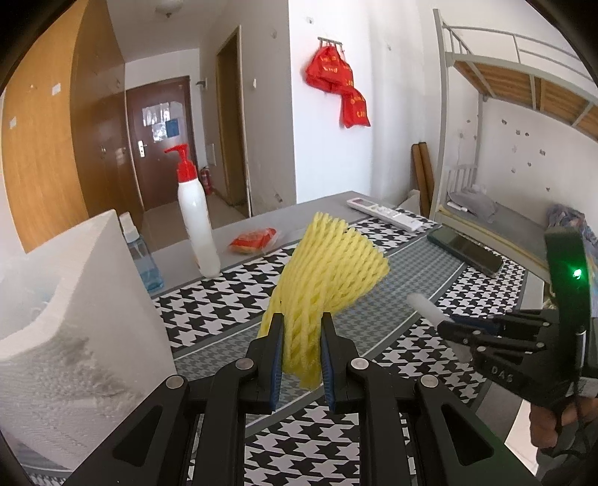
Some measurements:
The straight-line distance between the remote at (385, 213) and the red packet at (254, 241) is 29 cm.
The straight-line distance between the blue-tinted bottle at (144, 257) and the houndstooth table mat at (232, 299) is 15 cm.
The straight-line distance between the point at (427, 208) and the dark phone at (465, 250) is 206 cm.
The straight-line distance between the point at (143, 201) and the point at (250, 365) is 385 cm.
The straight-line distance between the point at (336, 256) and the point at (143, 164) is 376 cm.
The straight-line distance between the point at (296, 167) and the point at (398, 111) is 116 cm.
